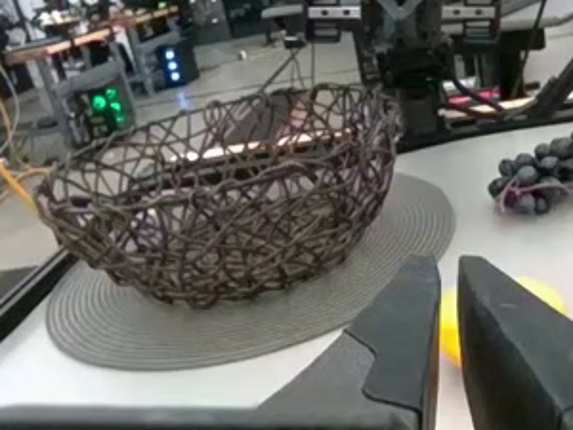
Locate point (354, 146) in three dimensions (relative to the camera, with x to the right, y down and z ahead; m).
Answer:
(0.050, -0.050, 0.444)

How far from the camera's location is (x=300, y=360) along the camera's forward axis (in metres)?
0.414

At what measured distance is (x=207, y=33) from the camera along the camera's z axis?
19.822 feet

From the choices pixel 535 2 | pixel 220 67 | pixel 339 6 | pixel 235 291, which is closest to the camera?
pixel 235 291

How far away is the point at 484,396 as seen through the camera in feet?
0.277

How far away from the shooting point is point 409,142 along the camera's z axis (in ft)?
2.433

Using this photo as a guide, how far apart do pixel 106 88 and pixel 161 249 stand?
5.278m

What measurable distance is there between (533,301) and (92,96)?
18.223 ft

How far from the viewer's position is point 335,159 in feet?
1.437

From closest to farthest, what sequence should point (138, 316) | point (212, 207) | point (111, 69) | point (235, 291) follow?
point (212, 207)
point (235, 291)
point (138, 316)
point (111, 69)

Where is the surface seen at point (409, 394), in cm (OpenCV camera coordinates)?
(1.2, 1.8, 6.2)

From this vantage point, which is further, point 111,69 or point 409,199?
point 111,69

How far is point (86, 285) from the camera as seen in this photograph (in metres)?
0.606

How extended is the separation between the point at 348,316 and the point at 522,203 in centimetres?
18.3

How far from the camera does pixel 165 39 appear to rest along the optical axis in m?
5.945

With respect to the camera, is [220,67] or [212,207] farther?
[220,67]

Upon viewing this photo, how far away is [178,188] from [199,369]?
182 mm

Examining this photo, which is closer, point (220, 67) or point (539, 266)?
point (539, 266)

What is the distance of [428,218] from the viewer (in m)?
0.555

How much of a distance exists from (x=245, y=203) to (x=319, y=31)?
24.9 cm

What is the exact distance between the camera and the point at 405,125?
2.444 ft

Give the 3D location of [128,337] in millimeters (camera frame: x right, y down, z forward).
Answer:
(-116, 92, 496)

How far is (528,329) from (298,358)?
0.353m
